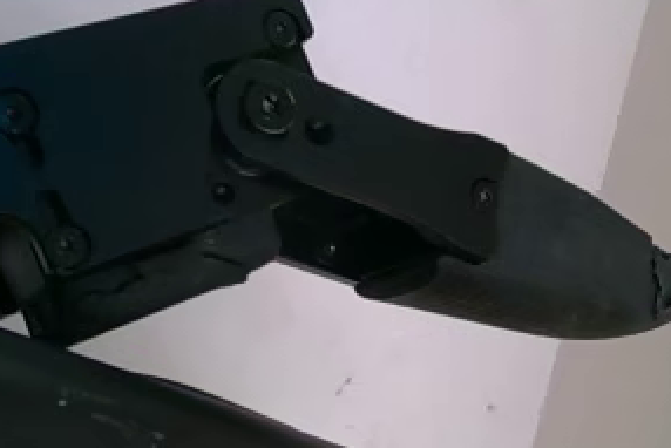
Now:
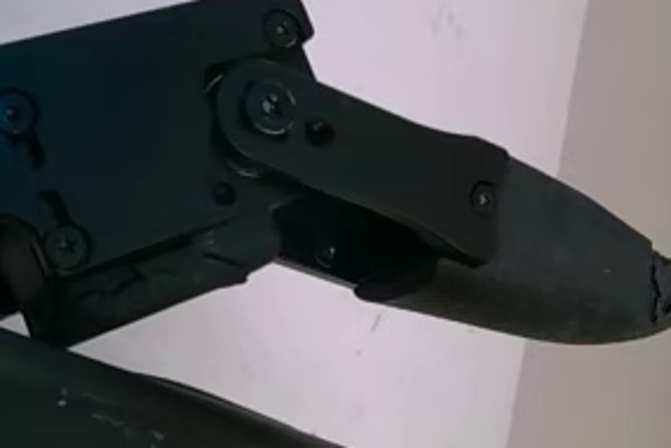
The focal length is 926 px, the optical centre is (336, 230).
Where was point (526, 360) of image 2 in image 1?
hidden
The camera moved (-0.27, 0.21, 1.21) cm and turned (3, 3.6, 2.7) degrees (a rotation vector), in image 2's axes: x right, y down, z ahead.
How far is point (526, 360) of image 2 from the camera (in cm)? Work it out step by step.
Match in image 1: hidden, so can't triangulate
Estimated depth ≈ 55.2 cm
